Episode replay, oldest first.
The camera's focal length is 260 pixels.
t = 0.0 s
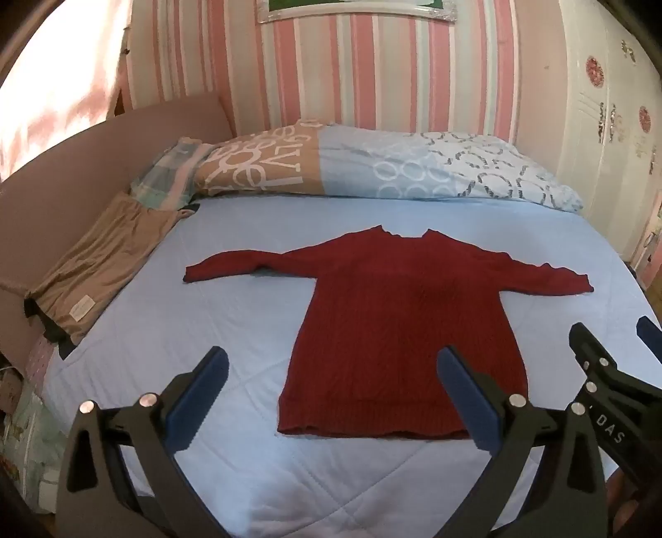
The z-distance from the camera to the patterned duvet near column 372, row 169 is 0.86 m.
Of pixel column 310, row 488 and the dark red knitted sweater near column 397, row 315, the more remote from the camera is the dark red knitted sweater near column 397, row 315.
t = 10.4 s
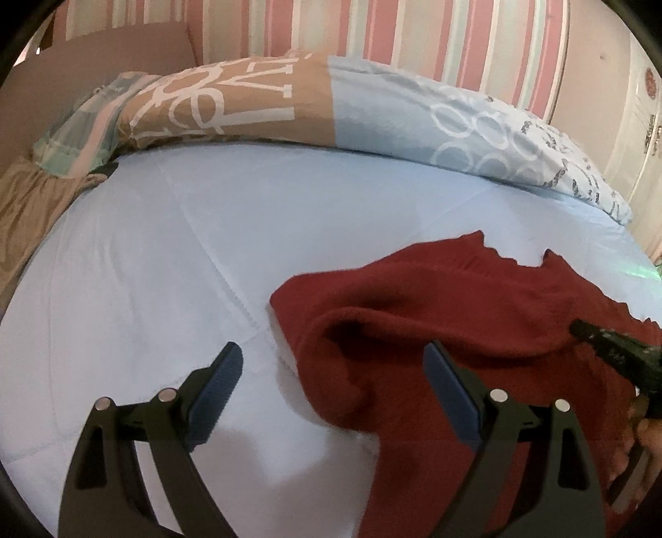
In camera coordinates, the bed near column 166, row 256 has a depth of 0.25 m.
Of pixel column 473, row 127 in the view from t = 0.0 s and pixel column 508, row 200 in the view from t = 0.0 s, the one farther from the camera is pixel column 473, row 127 in the view from t = 0.0 s.
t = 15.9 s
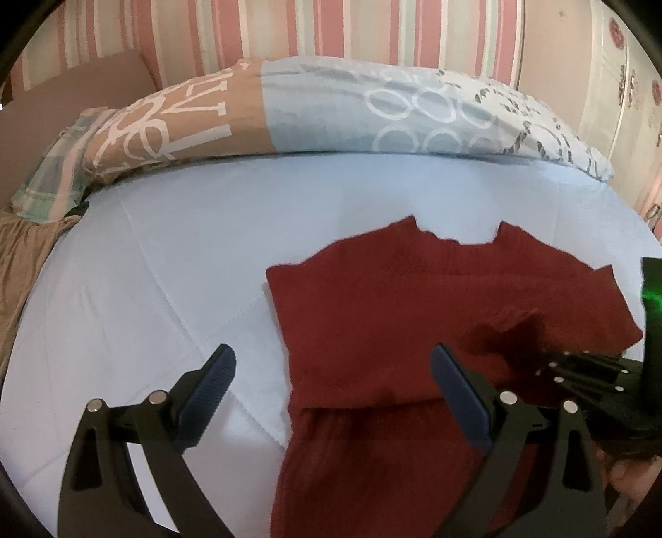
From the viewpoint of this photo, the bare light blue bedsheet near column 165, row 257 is 0.29 m away.
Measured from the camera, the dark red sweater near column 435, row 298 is 0.22 m away.
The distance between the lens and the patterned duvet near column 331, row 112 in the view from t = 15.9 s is 0.40 m.
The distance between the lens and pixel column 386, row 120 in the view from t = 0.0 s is 1.54 m.
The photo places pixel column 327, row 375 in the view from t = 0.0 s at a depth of 0.37 m.
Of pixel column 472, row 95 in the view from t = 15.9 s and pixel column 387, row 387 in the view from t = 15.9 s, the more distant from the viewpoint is pixel column 472, row 95 in the view from t = 15.9 s.
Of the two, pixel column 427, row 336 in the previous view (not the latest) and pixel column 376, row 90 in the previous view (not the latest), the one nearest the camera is pixel column 427, row 336 in the previous view (not the latest).
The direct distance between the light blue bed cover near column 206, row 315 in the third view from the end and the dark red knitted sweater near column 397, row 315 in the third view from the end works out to 0.39 m.
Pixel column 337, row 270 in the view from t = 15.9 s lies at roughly 0.26 m from the camera.
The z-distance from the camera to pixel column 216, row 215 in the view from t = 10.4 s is 0.30 m.
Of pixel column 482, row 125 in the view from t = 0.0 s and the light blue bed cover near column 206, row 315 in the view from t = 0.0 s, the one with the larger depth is pixel column 482, row 125 in the view from t = 0.0 s.
